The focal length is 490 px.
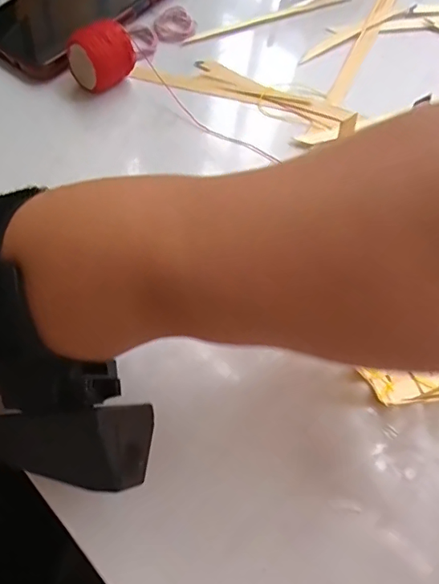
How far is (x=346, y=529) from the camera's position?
0.204m

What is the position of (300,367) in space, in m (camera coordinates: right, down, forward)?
(0.035, 0.038, 0.236)

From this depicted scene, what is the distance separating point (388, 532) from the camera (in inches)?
8.07

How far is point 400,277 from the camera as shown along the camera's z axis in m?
0.115

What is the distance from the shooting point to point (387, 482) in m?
0.216

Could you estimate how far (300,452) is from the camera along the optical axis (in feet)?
0.715

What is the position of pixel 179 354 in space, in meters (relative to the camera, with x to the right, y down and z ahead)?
(-0.021, 0.032, 0.231)

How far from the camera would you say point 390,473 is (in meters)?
0.218

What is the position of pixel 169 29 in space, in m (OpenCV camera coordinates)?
(-0.041, -0.182, 0.365)

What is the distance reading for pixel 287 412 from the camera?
0.225 meters

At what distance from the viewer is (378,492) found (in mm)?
213

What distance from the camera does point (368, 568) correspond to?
0.644 feet
